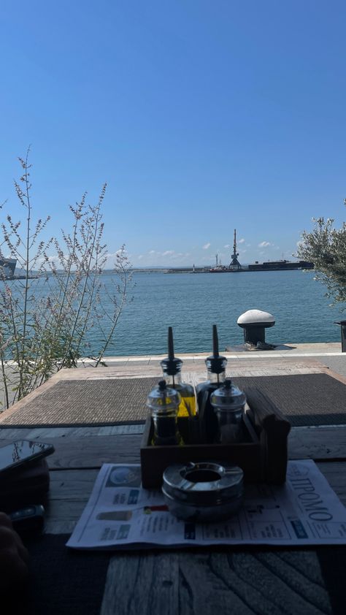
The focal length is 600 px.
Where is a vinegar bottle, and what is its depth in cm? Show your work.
Location: (209, 388)
Opposite edges: (206, 441), (214, 324)
Span in pixels = √((214 − 206)² + (441 − 324)²) = 117 px
Actual span ≈ 17.9 cm
Depth = focal length × actual span / span in pixels = 600 × 17.9 / 117 = 91.8 cm
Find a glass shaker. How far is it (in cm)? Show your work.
Location: (164, 414)
Opposite edges: (161, 380), (167, 444)
Span in pixels = √((167 − 161)² + (444 − 380)²) = 64 px
Actual span ≈ 9.3 cm
Depth = focal length × actual span / span in pixels = 600 × 9.3 / 64 = 87.2 cm
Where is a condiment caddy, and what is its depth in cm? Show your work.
Location: (212, 426)
Opposite edges: (150, 411), (286, 442)
Span in pixels = √((286 − 150)² + (442 − 411)²) = 139 px
Actual span ≈ 20.1 cm
Depth = focal length × actual span / span in pixels = 600 × 20.1 / 139 = 86.8 cm
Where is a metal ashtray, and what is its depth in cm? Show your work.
Location: (203, 491)
Opposite edges: (162, 490), (242, 491)
Span in pixels = √((242 − 162)² + (491 − 490)²) = 80 px
Actual span ≈ 10.3 cm
Depth = focal length × actual span / span in pixels = 600 × 10.3 / 80 = 77.2 cm
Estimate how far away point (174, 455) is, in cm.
85.5
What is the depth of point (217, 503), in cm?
75.5
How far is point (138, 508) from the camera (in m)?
0.815
